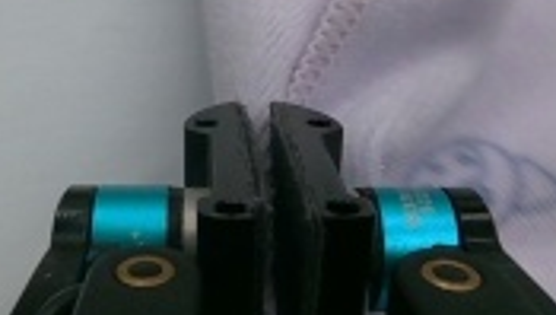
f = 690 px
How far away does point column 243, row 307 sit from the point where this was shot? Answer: 81 mm.
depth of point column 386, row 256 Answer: 84 mm.
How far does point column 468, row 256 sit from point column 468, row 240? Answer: 6 mm.
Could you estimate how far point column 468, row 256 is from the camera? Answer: 80 mm.
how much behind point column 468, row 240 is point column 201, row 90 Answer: 77 mm.
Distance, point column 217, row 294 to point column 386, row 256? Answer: 20 mm.
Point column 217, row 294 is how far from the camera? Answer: 81 mm.
